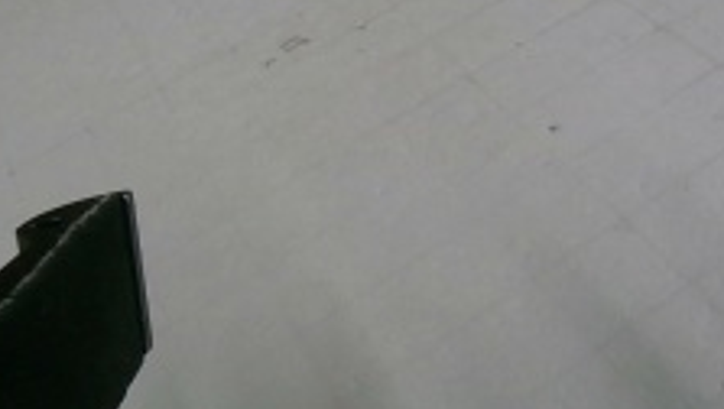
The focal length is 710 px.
What's nearer the camera in this picture, point (284, 50) or point (608, 206)? Answer: point (608, 206)
In this picture, how far from the camera is point (433, 79) in mm? Answer: 187 mm
Checking: how far is point (170, 378) from point (608, 206) in mm? Answer: 101 mm
If you stretched a string from point (433, 79) straight to point (488, 319), how long would it be in mm? Answer: 72 mm
With point (488, 319) as zero, what's the depth of point (238, 202) in mm? Answer: 35 mm
Compare the depth of point (170, 378) and point (56, 27). Which is farther? Answer: point (56, 27)
How far are point (56, 27) and point (284, 50) from each other in mm? Answer: 91 mm
